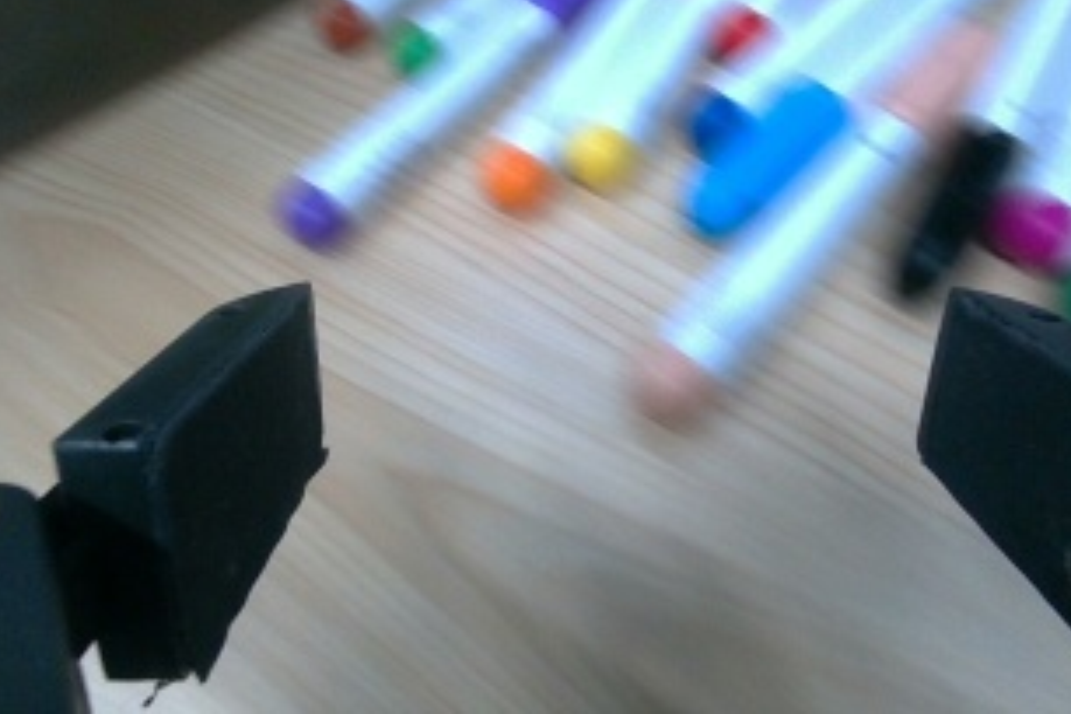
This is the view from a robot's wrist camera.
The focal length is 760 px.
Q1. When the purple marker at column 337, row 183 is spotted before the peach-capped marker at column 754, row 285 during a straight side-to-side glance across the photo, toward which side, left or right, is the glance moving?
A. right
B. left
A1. A.

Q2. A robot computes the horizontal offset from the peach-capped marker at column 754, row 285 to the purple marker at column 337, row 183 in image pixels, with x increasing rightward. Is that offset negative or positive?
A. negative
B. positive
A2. A.

